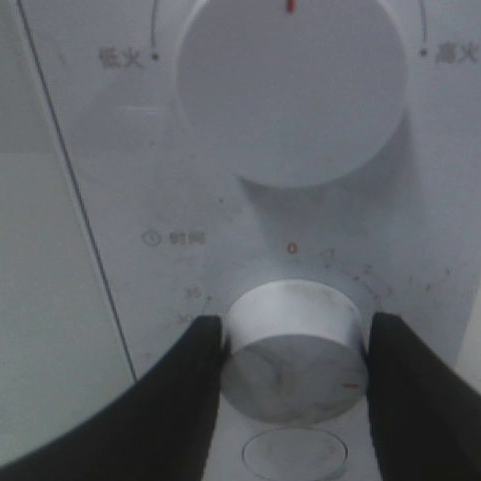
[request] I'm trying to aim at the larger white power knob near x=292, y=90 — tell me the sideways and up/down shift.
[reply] Left: 0.001 meters, then up: 0.063 meters.
